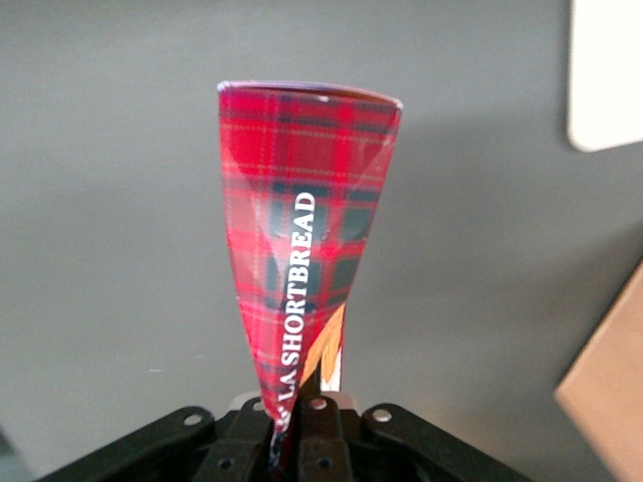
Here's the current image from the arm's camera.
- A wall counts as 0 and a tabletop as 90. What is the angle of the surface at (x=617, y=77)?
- roughly 87 deg
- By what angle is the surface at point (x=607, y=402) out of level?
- roughly 90 deg
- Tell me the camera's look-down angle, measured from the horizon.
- roughly 67 deg
